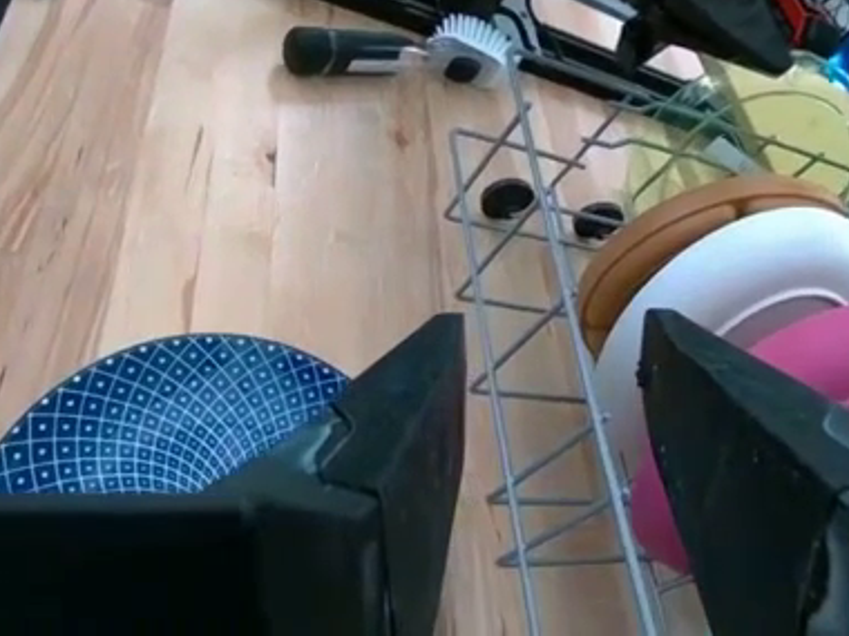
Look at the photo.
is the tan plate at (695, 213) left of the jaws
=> no
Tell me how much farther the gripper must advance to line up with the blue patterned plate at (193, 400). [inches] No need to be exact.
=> 9 in
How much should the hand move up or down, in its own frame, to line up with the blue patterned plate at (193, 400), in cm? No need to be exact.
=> 16 cm down
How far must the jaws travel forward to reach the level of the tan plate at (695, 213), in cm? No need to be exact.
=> 28 cm
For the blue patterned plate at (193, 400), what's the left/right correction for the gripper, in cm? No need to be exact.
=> 16 cm to the left
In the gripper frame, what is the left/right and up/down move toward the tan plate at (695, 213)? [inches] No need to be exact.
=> 4 in to the right and 3 in down
